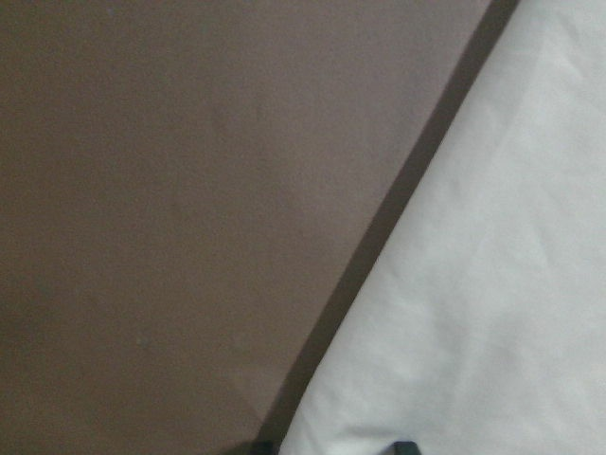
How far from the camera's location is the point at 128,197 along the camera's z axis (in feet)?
0.447

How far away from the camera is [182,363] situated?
144mm

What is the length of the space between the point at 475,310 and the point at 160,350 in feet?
0.333

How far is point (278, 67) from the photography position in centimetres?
13.8

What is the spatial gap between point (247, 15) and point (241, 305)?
0.091 meters

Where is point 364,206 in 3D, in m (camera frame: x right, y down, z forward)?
(0.020, -0.008, 0.147)

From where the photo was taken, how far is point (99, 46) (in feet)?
0.429

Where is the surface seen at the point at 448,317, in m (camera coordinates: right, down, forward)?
(0.045, 0.027, 0.138)

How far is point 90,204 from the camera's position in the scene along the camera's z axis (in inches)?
5.31

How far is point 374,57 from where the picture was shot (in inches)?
5.59

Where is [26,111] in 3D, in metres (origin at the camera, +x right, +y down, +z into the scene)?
(-0.082, -0.035, 0.130)

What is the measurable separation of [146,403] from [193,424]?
17 mm

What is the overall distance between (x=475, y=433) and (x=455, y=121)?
0.335 ft

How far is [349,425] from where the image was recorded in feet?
0.454

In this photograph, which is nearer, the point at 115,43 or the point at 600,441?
the point at 115,43

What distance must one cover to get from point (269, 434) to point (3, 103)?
0.437 feet

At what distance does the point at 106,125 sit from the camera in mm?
133

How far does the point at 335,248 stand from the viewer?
0.481 feet

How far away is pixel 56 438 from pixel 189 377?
46 millimetres
